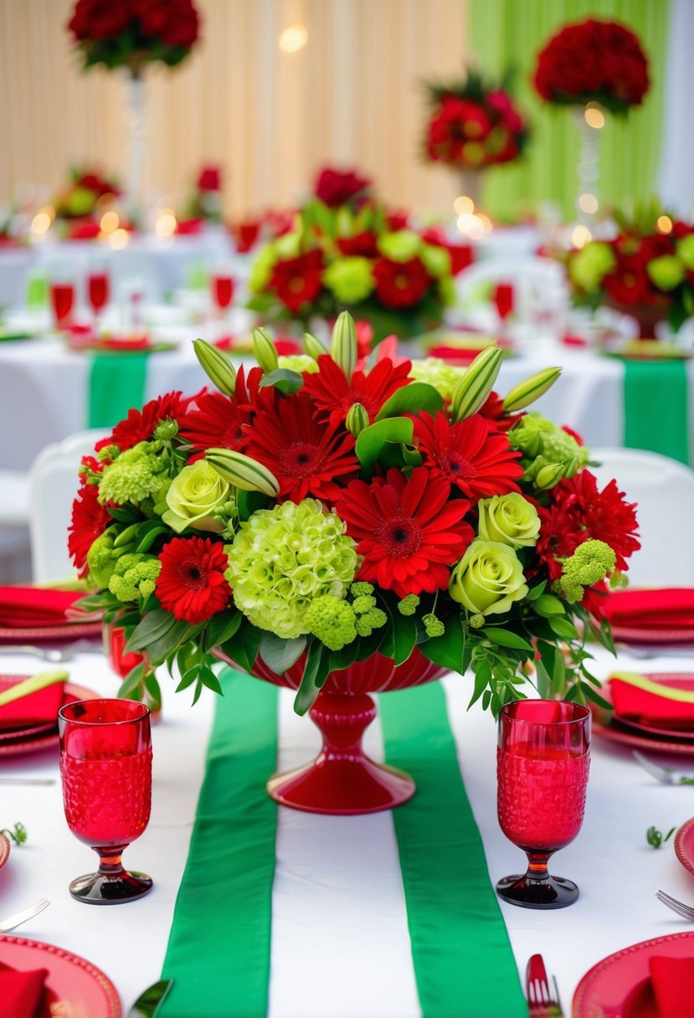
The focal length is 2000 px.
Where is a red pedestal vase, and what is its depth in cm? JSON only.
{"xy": [345, 737], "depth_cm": 174.6}
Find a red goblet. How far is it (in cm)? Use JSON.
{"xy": [542, 793], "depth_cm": 150.5}
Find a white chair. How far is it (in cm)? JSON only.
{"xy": [55, 502], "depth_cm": 261.7}
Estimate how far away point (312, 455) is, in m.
1.601
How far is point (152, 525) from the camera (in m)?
1.625
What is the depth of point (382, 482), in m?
1.585
